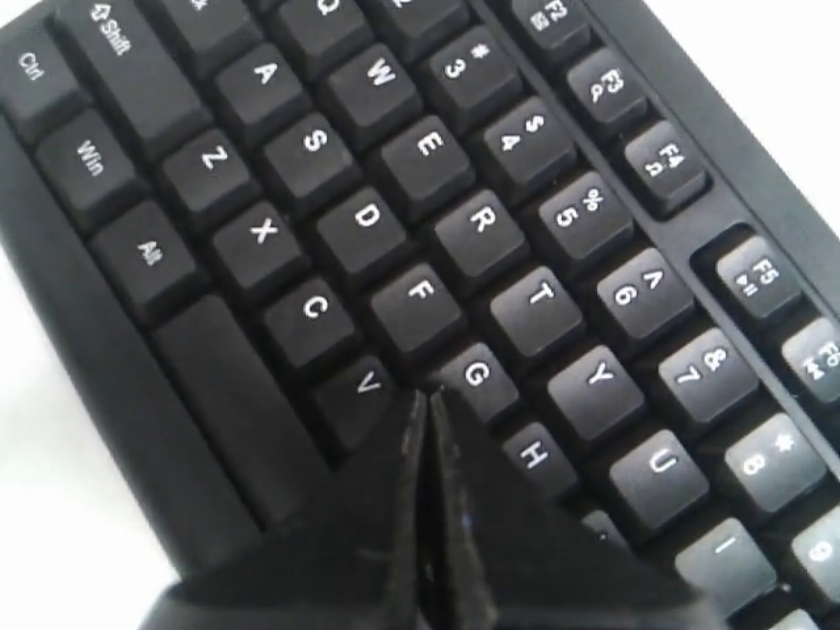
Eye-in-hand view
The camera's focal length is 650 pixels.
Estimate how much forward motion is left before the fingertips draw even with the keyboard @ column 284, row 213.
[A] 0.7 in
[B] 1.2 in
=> B
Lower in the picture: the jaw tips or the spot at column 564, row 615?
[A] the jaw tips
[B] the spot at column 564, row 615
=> B
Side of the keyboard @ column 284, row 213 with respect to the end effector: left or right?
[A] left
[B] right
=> A
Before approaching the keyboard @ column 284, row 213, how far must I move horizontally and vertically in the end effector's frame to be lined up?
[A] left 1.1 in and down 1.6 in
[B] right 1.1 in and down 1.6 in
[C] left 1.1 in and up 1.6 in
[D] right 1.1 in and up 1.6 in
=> C
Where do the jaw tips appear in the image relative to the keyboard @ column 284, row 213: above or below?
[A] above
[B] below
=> B
